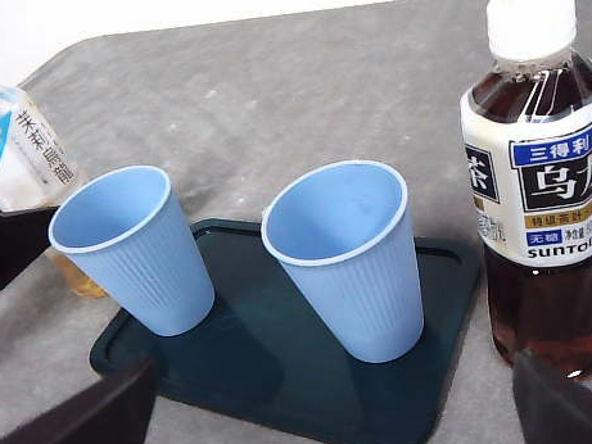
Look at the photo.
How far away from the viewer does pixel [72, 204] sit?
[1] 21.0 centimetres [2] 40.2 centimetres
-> [2]
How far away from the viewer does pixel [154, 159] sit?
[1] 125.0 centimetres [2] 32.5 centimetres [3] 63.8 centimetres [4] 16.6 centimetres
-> [3]
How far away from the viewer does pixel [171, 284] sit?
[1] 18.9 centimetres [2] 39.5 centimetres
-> [2]
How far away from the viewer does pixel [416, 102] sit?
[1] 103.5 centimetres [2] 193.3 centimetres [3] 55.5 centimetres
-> [3]
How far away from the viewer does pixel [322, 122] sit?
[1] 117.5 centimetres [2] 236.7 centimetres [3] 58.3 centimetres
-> [3]
